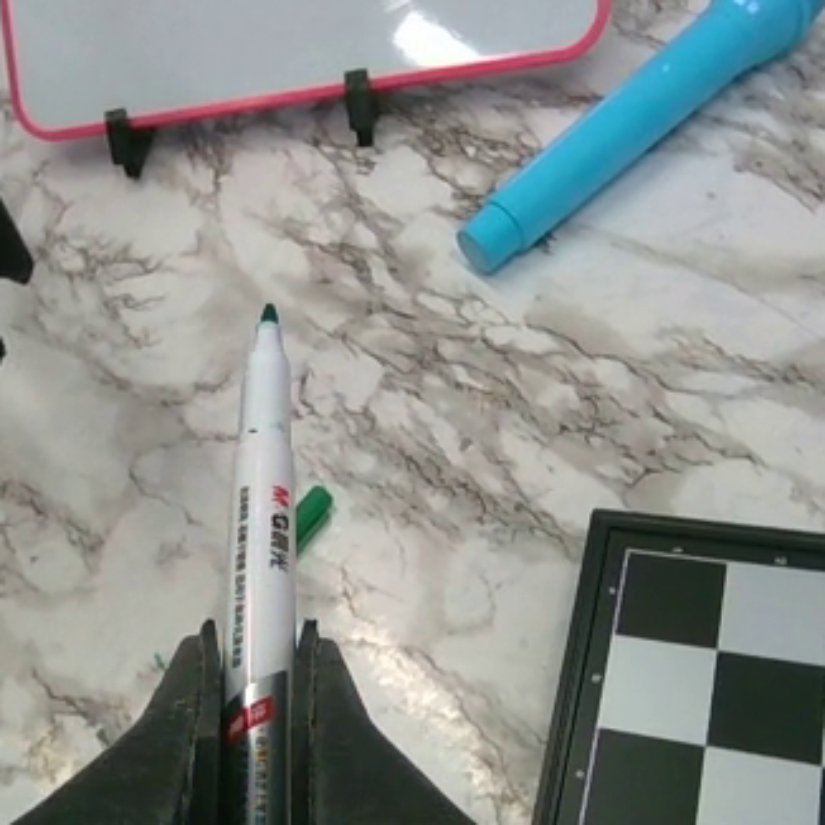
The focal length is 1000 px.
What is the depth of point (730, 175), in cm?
48.3
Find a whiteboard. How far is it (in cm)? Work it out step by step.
Pixel: (168, 21)
Edge pixels: (6, 29), (601, 29)
Apparent size = 601 - 6 = 595 px
Real size ≈ 34.6 cm
Distance = focal length × real size / apparent size = 1000 × 34.6 / 595 = 58.2 cm
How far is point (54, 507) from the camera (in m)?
0.488
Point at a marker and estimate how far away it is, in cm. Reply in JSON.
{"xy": [259, 621], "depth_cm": 13.6}
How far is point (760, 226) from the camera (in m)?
0.463
